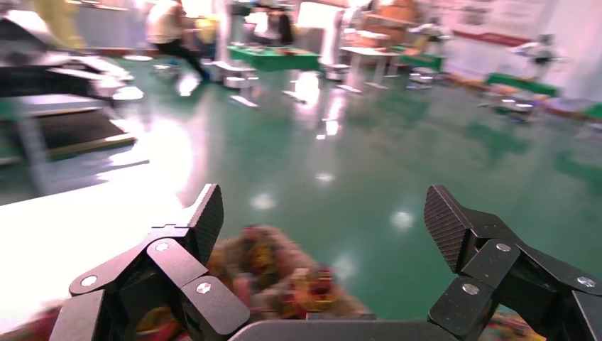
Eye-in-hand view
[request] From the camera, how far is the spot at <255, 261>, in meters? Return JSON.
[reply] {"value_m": 0.481}
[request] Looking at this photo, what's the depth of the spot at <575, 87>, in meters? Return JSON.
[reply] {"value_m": 4.490}
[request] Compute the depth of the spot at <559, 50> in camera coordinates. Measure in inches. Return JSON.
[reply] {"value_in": 177.8}
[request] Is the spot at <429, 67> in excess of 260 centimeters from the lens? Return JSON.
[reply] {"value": true}
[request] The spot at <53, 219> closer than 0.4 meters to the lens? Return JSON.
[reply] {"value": false}
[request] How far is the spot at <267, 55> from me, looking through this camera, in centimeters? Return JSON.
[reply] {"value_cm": 343.7}
